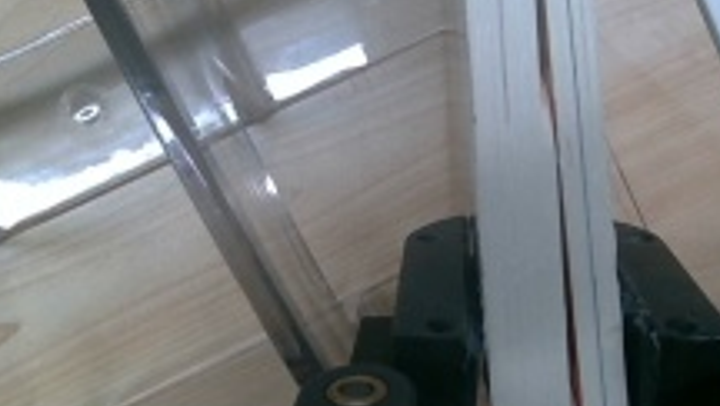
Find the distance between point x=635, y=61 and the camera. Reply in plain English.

Point x=635, y=61 sits about 8.1 in away.

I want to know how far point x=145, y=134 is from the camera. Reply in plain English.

Depth: 8.2 in.

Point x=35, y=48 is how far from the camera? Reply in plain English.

Looks like 8.2 in.

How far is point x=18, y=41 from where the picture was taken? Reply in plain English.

It's roughly 8.2 in from the lens.

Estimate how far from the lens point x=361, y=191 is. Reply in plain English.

Maybe 8.2 in.

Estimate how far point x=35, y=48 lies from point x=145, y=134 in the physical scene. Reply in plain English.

The distance is about 1.4 in.

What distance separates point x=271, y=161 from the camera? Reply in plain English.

8.2 in from the camera.

